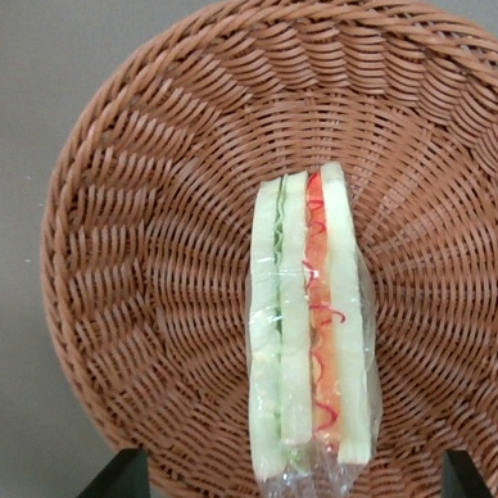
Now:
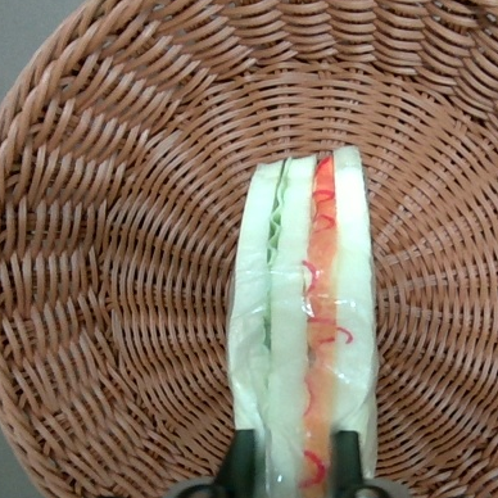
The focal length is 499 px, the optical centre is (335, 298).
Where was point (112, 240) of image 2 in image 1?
[151, 251]
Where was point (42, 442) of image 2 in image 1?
[115, 415]
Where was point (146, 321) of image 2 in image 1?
[185, 315]
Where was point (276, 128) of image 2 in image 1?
[274, 150]
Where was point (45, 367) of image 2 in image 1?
[110, 357]
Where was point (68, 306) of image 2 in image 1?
[122, 307]
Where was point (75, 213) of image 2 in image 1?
[120, 233]
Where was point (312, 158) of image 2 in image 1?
[304, 173]
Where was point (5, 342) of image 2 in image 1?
[79, 340]
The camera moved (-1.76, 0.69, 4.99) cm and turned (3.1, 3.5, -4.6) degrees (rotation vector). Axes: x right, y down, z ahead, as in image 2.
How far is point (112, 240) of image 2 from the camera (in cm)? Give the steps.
Same point in image 1: (151, 251)
Lens distortion: small
Without the rotation = (151, 251) rotated by (-3.1, -3.5, 4.6) degrees = (120, 261)
Shift in y = 261 − 240 = 21 px
Pixels from centre = 261 − 298 = -37 px
Depth = (focal length × move down − pixels from centre × move ahead) / shift = (499 × 0.69 − (-37) × 4.99) / 21 = (344.31 − (-184.63)) / 21 = 528.94 / 21 = 25.2 cm
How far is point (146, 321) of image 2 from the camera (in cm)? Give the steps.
Same point in image 1: (185, 315)
Lens distortion: small
Without the rotation = (185, 315) rotated by (-3.1, -3.5, 4.6) degrees = (149, 329)
Shift in y = 329 − 321 = 8 px, too small to triangulate
Depth by eye ≈ 24.9 cm
